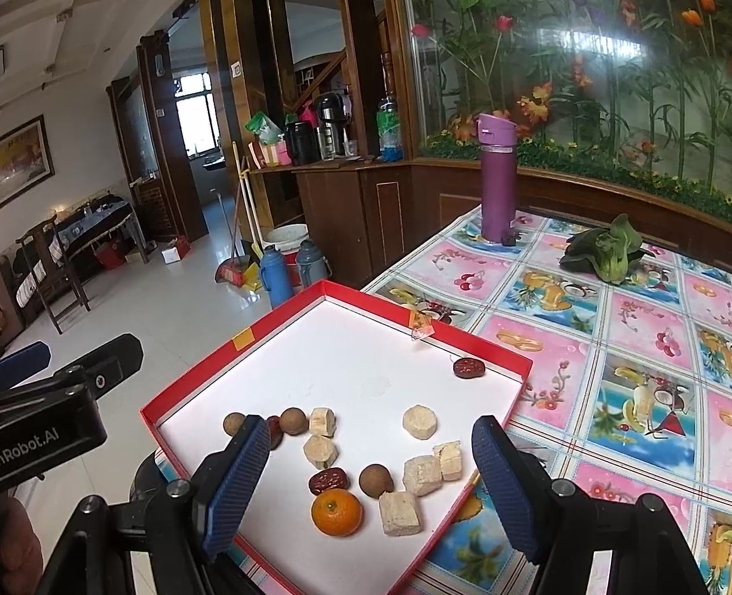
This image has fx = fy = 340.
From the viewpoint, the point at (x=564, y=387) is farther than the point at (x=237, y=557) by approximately 100 mm.
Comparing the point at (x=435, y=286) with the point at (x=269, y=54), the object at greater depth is the point at (x=269, y=54).
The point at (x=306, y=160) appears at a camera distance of 1633 mm.
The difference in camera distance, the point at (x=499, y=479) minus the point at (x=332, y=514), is -90 mm.
